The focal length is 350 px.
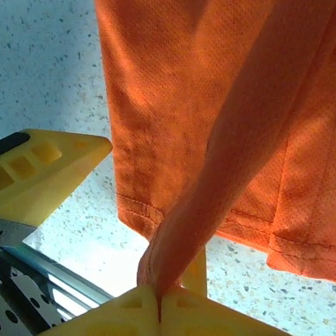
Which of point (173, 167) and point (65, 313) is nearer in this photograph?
point (173, 167)

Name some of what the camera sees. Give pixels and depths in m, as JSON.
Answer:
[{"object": "t-shirt", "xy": [243, 93], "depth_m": 0.110}]

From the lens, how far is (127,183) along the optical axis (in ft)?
0.65

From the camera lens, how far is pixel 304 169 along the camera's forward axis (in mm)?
136

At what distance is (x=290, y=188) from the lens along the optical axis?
0.463 feet

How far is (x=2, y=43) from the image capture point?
240 mm

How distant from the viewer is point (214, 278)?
200mm

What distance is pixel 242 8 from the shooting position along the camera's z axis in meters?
0.13

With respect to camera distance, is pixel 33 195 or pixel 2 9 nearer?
pixel 33 195

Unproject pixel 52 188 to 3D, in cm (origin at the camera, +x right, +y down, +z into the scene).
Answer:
(-5.2, 0.9, 15.3)

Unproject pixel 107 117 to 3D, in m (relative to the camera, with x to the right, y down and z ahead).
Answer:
(-0.035, -0.029, 0.203)

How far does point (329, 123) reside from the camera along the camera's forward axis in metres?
0.12

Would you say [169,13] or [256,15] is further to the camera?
[169,13]

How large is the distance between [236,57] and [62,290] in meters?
0.29

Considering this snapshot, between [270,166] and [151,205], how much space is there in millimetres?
77

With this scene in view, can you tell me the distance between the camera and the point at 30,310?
15.5 cm

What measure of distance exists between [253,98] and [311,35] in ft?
0.08

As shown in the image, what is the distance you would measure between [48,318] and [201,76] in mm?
131
